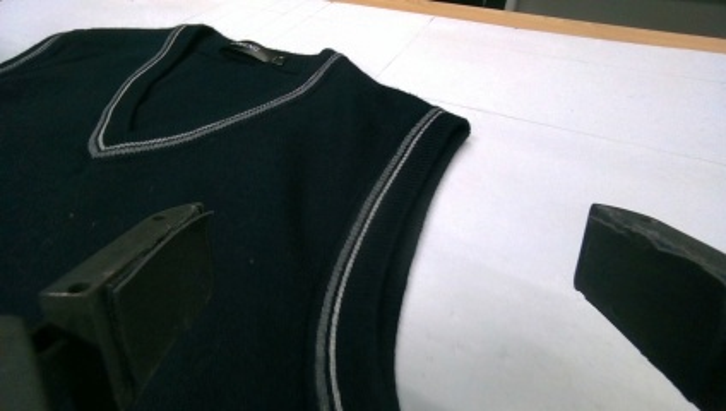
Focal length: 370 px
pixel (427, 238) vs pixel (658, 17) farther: Pixel (658, 17)
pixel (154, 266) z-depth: 0.07 m
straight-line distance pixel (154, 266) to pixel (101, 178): 0.18 m
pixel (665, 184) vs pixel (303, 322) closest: Pixel (303, 322)
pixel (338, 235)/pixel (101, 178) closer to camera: Pixel (338, 235)
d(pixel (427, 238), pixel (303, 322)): 0.07 m
